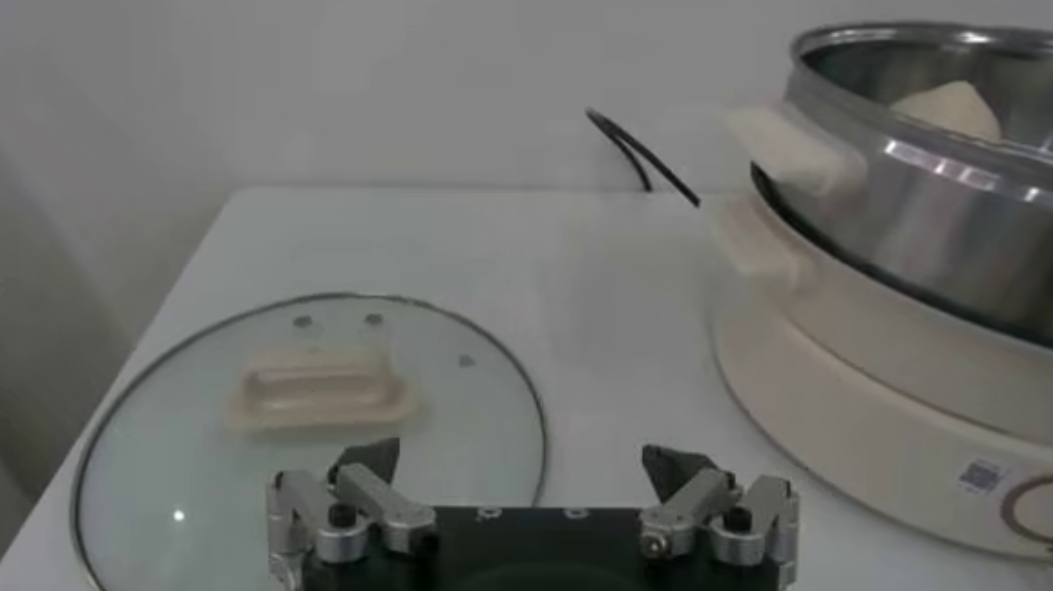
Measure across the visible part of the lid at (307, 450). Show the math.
Actual span: about 28.1 cm
Endpoints: (90, 575), (497, 342)
Span in the image = sqrt((497 - 90)^2 + (575 - 342)^2) = 469 px
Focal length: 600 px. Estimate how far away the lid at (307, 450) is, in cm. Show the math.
Depth = focal length * actual span / span in the image = 600 * 28.1 / 469 = 35.9 cm
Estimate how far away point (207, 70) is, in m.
0.573
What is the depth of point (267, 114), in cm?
60.1
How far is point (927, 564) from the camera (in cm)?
33.6
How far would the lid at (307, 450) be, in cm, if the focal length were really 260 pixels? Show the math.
Depth = focal length * actual span / span in the image = 260 * 28.1 / 469 = 15.6 cm
